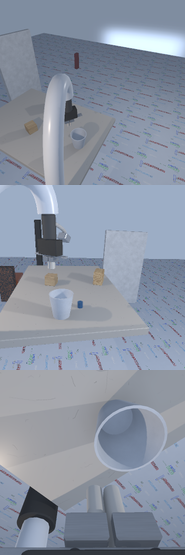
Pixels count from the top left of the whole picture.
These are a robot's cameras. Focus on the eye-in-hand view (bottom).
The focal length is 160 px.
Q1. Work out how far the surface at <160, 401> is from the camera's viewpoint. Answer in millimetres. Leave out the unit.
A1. 253

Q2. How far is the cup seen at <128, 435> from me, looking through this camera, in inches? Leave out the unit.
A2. 10.2

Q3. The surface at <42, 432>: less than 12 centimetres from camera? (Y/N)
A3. N

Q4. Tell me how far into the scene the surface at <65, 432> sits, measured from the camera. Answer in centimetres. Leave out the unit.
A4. 26.9

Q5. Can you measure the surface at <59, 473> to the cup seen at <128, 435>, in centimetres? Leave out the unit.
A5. 15.1

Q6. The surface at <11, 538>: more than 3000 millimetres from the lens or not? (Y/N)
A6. N

